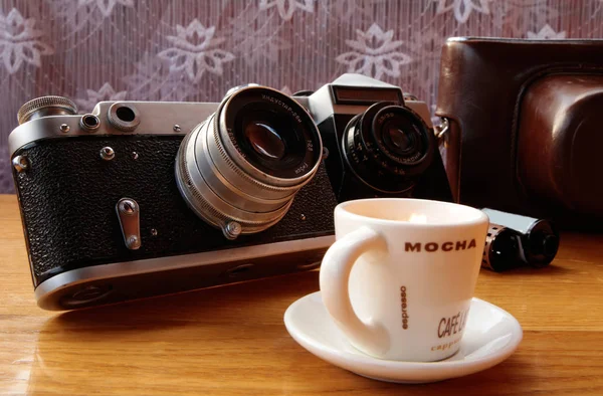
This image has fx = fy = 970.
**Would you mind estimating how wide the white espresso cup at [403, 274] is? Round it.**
roughly 7cm

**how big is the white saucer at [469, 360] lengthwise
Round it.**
roughly 9cm

